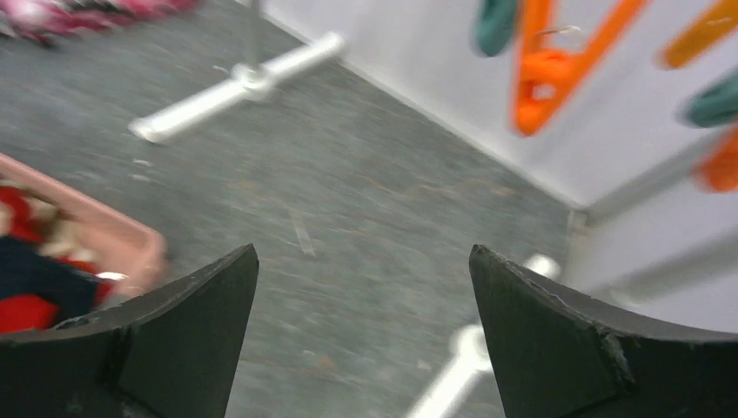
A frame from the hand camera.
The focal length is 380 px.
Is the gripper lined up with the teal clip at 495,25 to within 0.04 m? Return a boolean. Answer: false
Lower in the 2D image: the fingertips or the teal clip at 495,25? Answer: In the 2D image, the fingertips appear lower than the teal clip at 495,25.
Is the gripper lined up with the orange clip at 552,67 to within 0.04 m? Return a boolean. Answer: false
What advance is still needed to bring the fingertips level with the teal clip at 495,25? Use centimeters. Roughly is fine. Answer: 6 cm in the pointing direction.
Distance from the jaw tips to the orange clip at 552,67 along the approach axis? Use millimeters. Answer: About 24 mm.
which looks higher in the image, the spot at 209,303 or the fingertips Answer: The fingertips are higher in the image.
